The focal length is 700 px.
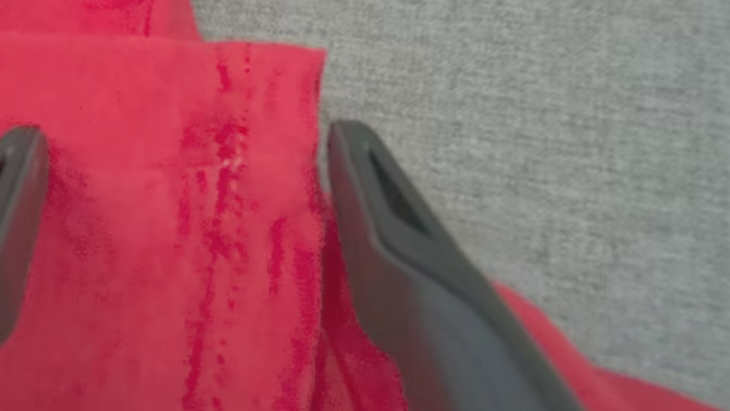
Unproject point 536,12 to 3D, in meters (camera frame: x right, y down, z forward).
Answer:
(0.032, -0.037, 0.144)

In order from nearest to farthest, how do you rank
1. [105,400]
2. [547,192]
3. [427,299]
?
1. [427,299]
2. [105,400]
3. [547,192]

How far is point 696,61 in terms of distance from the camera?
14.4 centimetres

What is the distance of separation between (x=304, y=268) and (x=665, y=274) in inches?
2.31

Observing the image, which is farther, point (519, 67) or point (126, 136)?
point (519, 67)

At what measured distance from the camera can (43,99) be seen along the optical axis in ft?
0.379

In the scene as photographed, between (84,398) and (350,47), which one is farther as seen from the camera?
(350,47)

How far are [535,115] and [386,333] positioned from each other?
0.063m

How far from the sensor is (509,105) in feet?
0.450

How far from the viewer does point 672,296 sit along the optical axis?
13.0cm

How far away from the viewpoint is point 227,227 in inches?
4.46

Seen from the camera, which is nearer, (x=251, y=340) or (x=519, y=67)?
(x=251, y=340)

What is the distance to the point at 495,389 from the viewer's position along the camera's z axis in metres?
0.075

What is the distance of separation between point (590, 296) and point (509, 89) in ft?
0.122

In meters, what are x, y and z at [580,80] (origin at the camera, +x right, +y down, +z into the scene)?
(0.038, -0.023, 0.140)

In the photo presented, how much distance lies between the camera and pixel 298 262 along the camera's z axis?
11.2 cm

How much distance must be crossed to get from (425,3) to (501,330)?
0.081 m

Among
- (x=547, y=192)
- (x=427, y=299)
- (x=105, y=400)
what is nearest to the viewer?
(x=427, y=299)

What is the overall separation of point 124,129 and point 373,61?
0.050 meters

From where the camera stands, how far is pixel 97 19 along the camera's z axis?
0.128m

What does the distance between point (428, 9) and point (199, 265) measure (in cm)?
6.9

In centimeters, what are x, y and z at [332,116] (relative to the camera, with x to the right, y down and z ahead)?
(-0.6, -1.6, 13.2)

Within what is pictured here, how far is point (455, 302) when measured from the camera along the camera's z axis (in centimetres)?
8.2
